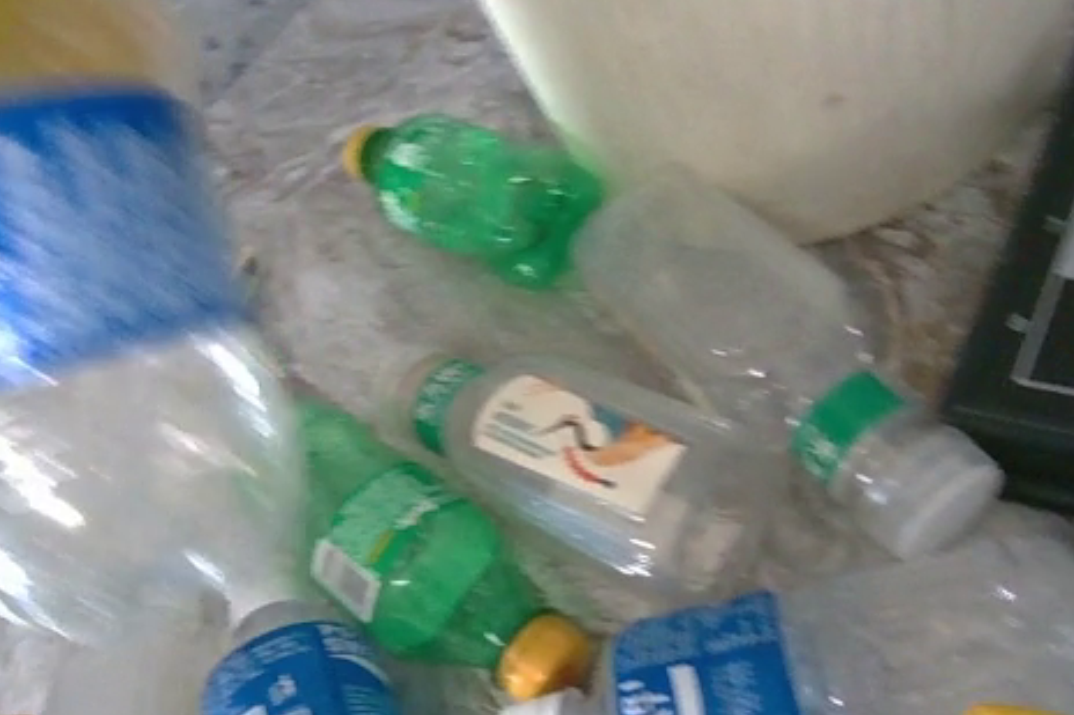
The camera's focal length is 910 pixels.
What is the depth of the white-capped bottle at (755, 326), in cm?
30.8
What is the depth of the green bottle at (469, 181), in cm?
41.2
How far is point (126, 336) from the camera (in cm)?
14.7
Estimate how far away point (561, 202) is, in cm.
38.8
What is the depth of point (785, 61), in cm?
29.9
